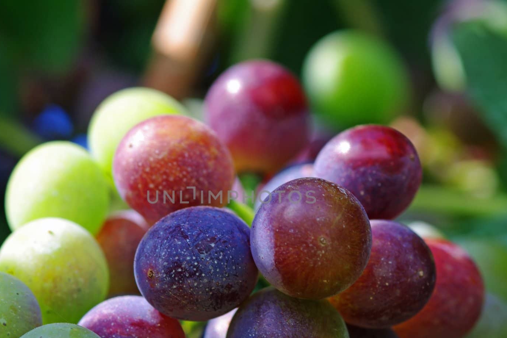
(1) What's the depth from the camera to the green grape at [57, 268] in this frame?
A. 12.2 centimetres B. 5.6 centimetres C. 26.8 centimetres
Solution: A.
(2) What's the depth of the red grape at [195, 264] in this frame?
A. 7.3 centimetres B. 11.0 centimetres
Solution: B.
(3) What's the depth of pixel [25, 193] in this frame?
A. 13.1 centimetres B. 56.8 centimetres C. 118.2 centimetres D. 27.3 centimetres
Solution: A.
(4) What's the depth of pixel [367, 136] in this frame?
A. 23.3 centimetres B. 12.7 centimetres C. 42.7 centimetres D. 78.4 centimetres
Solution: B.
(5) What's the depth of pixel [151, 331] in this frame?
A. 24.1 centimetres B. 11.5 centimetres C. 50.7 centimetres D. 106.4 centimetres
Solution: B.
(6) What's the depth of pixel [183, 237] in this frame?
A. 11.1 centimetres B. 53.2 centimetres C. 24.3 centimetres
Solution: A.
